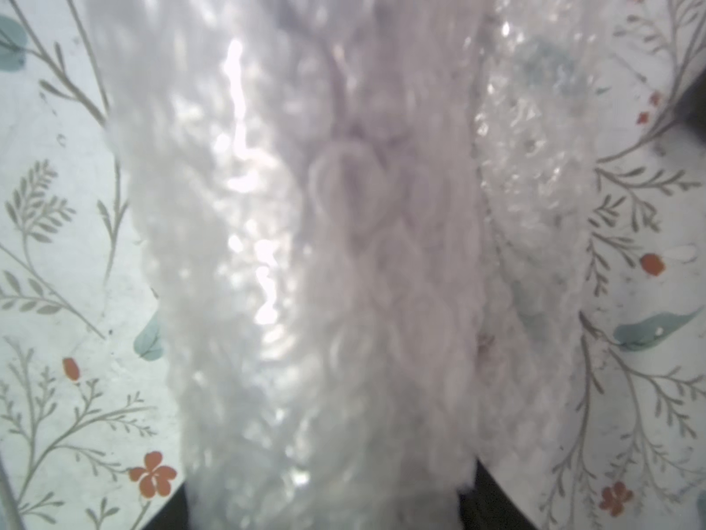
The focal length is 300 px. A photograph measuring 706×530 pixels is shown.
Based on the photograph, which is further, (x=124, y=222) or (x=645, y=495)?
(x=645, y=495)

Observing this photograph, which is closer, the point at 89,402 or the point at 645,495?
the point at 89,402

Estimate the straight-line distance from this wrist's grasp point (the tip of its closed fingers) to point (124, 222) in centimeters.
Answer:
9.9

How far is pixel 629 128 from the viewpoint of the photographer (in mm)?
103

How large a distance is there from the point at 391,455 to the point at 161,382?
97 millimetres

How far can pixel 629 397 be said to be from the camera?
12.2 cm

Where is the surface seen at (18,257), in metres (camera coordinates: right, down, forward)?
(-0.119, -0.002, 0.099)

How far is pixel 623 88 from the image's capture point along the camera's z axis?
100 mm

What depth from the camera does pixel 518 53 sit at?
101 millimetres

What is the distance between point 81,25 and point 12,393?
0.126m

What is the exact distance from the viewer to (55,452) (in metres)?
0.114

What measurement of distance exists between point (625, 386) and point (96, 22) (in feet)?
0.721

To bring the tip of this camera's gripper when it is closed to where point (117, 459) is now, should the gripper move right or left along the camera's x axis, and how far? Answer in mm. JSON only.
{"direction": "left", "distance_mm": 92}

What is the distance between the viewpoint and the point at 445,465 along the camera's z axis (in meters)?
0.063

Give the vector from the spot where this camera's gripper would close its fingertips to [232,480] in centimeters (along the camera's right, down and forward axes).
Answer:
(-2.0, -1.1, -4.0)

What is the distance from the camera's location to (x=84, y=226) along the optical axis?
9.9cm

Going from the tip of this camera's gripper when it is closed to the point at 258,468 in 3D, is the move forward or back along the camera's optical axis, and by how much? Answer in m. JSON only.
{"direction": "back", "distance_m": 0.040}

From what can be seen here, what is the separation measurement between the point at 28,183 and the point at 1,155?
0.011 meters

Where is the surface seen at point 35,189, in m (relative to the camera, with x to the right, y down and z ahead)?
(-0.108, -0.024, 0.095)

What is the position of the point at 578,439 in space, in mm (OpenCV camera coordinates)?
(91, 66, 125)

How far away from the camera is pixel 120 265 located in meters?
0.102

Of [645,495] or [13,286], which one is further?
[645,495]

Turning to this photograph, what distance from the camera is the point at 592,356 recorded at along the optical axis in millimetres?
118

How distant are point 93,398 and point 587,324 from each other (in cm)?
19.1

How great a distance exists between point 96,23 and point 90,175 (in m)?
0.043
